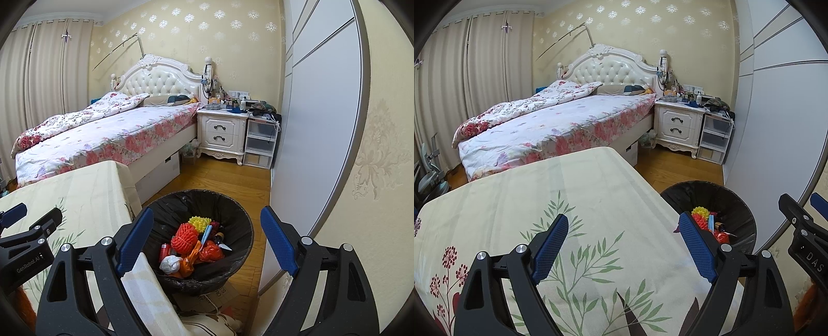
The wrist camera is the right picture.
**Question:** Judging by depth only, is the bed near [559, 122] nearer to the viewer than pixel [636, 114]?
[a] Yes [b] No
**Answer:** [a] Yes

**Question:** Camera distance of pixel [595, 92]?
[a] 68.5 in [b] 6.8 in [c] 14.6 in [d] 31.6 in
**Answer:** [a] 68.5 in

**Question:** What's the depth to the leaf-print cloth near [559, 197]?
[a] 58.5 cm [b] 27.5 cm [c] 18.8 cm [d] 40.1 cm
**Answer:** [b] 27.5 cm

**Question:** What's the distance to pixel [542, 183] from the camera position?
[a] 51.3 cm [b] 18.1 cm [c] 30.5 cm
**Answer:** [c] 30.5 cm

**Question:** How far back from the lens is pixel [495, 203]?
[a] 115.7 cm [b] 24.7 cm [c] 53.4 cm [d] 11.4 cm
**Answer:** [b] 24.7 cm

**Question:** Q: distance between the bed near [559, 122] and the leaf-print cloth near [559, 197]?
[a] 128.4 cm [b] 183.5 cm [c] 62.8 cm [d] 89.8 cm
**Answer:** [c] 62.8 cm

